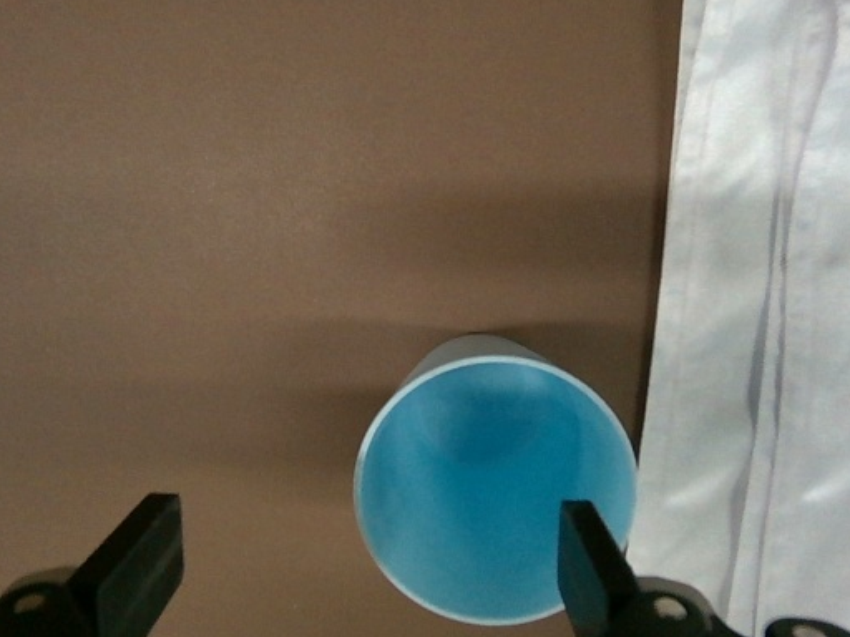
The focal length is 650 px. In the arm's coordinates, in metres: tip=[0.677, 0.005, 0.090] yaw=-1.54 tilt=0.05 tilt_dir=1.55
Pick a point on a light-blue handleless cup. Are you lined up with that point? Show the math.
Light-blue handleless cup: pixel (490, 437)
Where the gripper would land: (382, 484)
Gap right in the picture ≈ 0.037 m
Gap up in the picture ≈ -0.006 m (measured in the arm's xy plane; from this camera angle, the point appears above the landing spot)
Picture right, in the arm's axes = (cos(yaw), sin(yaw)) = (cos(-1.54), sin(-1.54)) = (0.031, -1.000)
Picture up, in the arm's axes = (-sin(yaw), cos(yaw)) = (1.000, 0.031)
Move = gap right × picture right + gap up × picture up = 0.037 × (0.031, -1.000) + (-0.006) × (1.000, 0.031) = (-0.005, -0.037) m
New position = tip + move = (0.677, 0.005) + (-0.005, -0.037) = (0.672, -0.032) m
Distance to move = √((-0.005)² + (-0.037)²) = 0.037 m
Lined up (within 0.02 m)? 0.037 ≥ 0.02, so no
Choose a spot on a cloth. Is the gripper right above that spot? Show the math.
Cloth: pixel (789, 457)
Where the gripper would land: (382, 484)
Gap right in the picture ≈ 0.152 m
Gap up in the picture ≈ -0.015 m (measured in the arm's xy plane; from this camera angle, the point appears above the landing spot)
Picture right, in the arm's axes = (cos(yaw), sin(yaw)) = (cos(-1.54), sin(-1.54)) = (0.031, -1.000)
Picture up, in the arm's axes = (-sin(yaw), cos(yaw)) = (1.000, 0.031)
Move = gap right × picture right + gap up × picture up = 0.152 × (0.031, -1.000) + (-0.015) × (1.000, 0.031) = (-0.010, -0.152) m
New position = tip + move = (0.677, 0.005) + (-0.010, -0.152) = (0.667, -0.147) m
Distance to move = √((-0.010)² + (-0.152)²) = 0.152 m
Lined up (within 0.02 m)? 0.152 ≥ 0.02, so no
